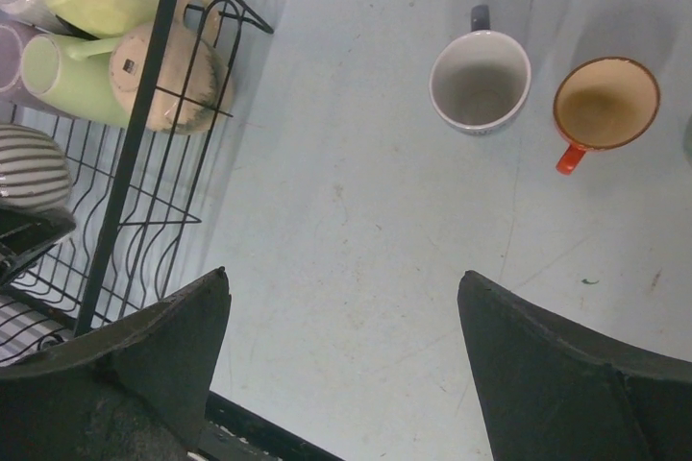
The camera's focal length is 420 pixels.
If the photo were rotated 90 degrees clockwise, would the white cup at pixel (481,69) appear above or below the orange cup at pixel (608,93)?
Above.
To make the centring error on the white cup at pixel (481,69) worse, should the camera be rotated left or right?
Left.
After a horizontal flip of the picture, would the green cup at pixel (64,61) sit further to the left or right than the orange cup at pixel (608,93)?
Right.
Fill the blank with left or right so the sentence is correct for the camera view: 'The gripper is not to the ___ of the green cup at pixel (64,61).'
Left.
